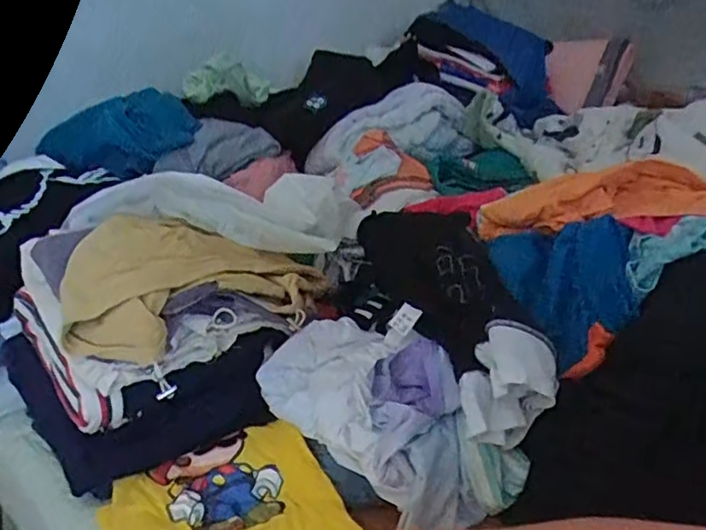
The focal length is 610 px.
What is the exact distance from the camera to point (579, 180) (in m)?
0.83

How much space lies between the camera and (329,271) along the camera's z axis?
0.87m

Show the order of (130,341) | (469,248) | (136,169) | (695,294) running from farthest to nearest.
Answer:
(136,169)
(469,248)
(695,294)
(130,341)

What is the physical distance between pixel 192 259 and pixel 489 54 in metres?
1.07

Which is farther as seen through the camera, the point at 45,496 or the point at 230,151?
the point at 230,151

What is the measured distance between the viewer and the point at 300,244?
731mm

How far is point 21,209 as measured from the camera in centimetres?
86.7

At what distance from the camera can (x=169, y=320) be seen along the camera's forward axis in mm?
625

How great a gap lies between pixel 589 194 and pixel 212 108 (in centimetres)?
89.7

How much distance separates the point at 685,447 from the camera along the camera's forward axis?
0.60 meters

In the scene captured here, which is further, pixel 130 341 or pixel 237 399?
pixel 237 399

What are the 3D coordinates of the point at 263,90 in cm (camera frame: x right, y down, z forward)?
(-20.9, -40.8, 142.5)

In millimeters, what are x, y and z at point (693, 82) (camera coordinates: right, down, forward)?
(1125, -602, 2013)

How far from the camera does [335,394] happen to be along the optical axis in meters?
0.65

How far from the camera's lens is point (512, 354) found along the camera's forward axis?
0.57 meters

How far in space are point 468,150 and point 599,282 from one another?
792 mm

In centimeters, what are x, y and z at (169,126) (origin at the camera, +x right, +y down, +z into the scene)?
(-36.4, -27.5, 120.8)

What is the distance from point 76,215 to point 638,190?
2.412ft

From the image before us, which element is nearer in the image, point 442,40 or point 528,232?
point 528,232

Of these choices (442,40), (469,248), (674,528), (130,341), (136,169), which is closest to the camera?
(674,528)

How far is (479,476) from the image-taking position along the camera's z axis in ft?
1.95

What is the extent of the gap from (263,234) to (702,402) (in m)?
0.51

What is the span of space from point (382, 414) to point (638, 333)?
11.71 inches
